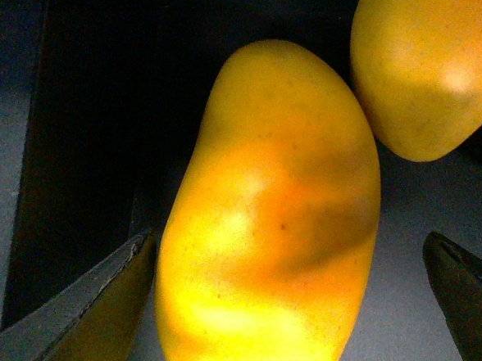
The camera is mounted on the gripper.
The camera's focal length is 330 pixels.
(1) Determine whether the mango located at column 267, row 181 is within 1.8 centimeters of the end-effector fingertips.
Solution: no
